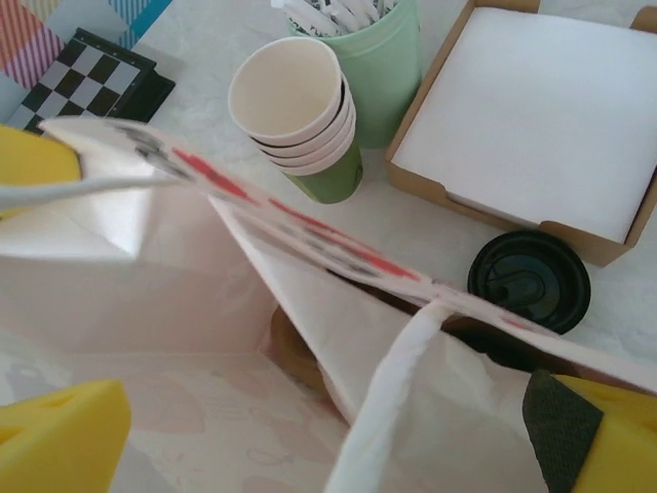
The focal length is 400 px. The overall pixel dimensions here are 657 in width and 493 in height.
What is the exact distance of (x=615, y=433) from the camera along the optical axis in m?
0.066

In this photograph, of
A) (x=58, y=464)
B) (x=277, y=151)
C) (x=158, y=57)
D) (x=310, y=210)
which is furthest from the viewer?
(x=158, y=57)

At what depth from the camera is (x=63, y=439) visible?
71mm

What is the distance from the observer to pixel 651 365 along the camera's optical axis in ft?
1.023

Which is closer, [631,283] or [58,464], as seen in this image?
[58,464]

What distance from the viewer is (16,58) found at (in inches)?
21.52

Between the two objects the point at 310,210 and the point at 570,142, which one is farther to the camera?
the point at 310,210

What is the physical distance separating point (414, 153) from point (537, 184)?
0.356 ft

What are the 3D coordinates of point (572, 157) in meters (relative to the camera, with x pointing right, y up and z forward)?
(0.208, 0.076, 0.335)

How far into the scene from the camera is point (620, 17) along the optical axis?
40.2cm

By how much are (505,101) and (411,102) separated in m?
0.085

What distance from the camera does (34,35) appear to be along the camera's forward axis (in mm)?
548

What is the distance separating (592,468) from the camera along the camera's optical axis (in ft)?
0.235

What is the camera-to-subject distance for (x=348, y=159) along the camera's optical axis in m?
0.351

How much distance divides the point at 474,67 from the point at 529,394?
37.4cm

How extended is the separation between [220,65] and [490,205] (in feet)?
1.313

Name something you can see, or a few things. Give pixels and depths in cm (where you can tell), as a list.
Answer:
- white handle (386, 386)
- loose black lid (529, 279): 33.7 cm

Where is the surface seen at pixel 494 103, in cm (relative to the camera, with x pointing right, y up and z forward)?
(15.7, 13.3, 36.9)
